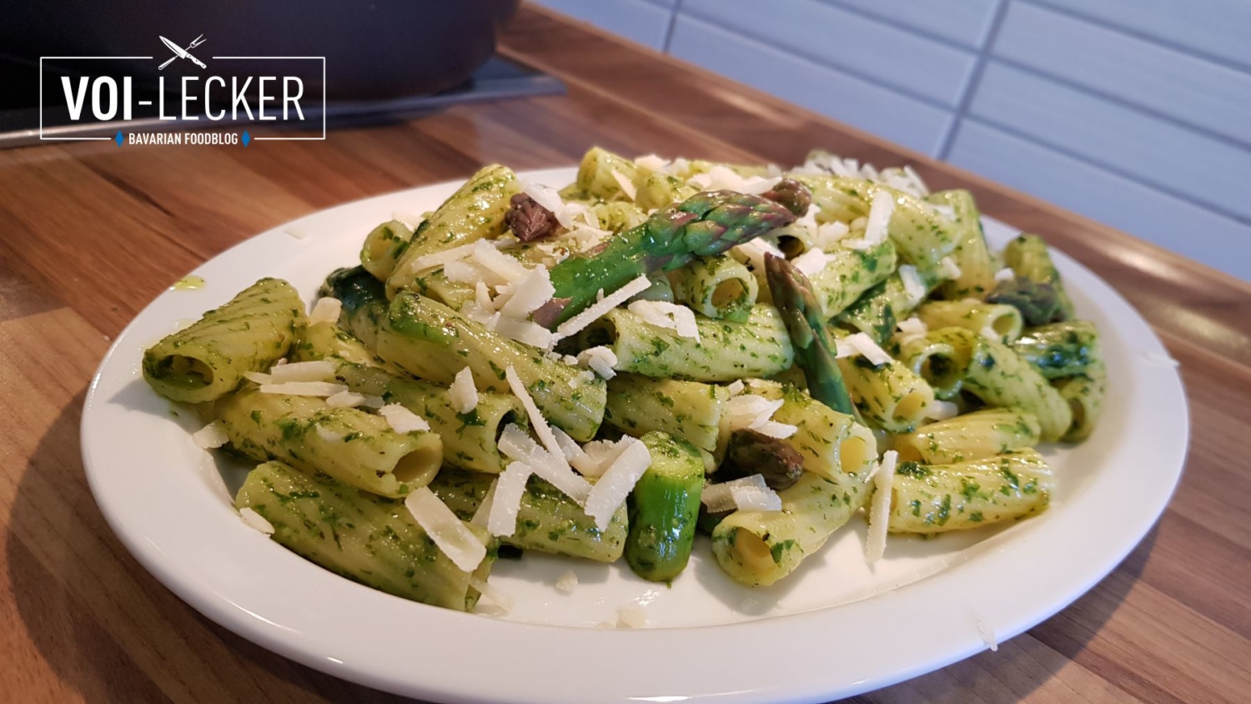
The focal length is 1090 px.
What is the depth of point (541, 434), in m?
0.217
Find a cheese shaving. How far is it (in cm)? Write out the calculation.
Pixel: (880, 508)
Opposite edges: (871, 563), (890, 450)
Size in the image = √((890 - 871)² + (563 - 450)²) = 115 px
True size ≈ 2.5 cm
Depth = focal length · true size / size in the image = 1090 · 2.5 / 115 = 23.7 cm
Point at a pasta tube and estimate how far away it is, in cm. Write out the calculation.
Pixel: (358, 536)
Opposite edges: (243, 484), (478, 594)
Size in the image = √((478 - 243)² + (594 - 484)²) = 259 px
True size ≈ 4.8 cm
Depth = focal length · true size / size in the image = 1090 · 4.8 / 259 = 20.2 cm
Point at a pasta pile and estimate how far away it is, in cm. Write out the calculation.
Pixel: (645, 373)
Opposite edges: (165, 395), (1096, 343)
Size in the image = √((1096 - 165)² + (395 - 343)²) = 932 px
True size ≈ 20.4 cm
Depth = focal length · true size / size in the image = 1090 · 20.4 / 932 = 23.9 cm
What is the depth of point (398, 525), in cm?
20.5
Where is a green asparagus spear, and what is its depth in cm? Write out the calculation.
Pixel: (660, 247)
Opposite edges: (535, 314), (772, 202)
Size in the image = √((772 - 535)² + (314 - 202)²) = 262 px
True size ≈ 5.9 cm
Depth = focal length · true size / size in the image = 1090 · 5.9 / 262 = 24.5 cm
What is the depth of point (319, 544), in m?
0.202
